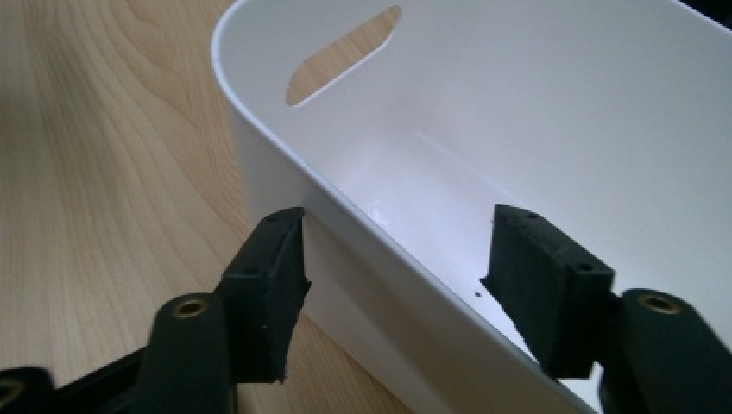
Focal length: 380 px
Q1. Depth reading at pixel 544,313?
A1. 7.6 centimetres

Q2. How far is pixel 385,213 from me, looking through this camera?
A2. 25.2 centimetres

Q3. Along the viewing direction, how far away is pixel 47,285?
A3. 19.4 centimetres

